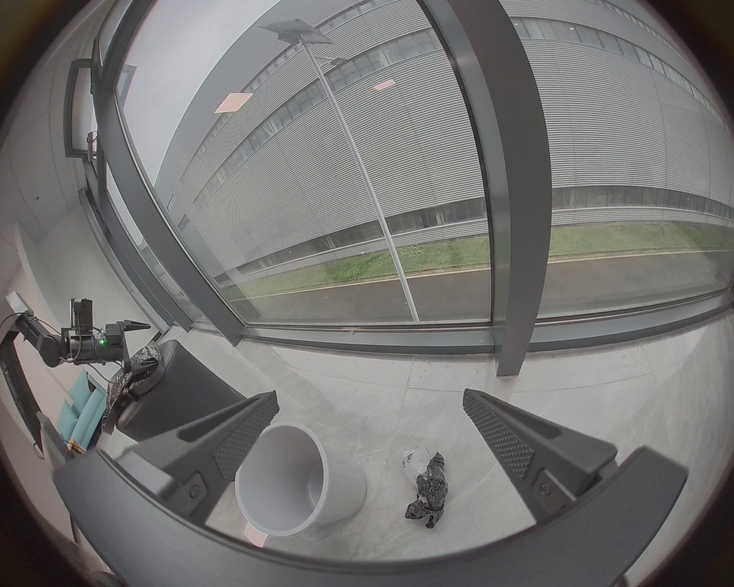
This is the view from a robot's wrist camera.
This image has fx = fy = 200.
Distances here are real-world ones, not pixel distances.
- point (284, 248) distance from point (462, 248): 557 millimetres
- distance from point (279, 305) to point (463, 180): 884 millimetres
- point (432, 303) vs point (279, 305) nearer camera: point (432, 303)
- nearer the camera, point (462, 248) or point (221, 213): point (462, 248)
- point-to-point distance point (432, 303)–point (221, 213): 846 millimetres
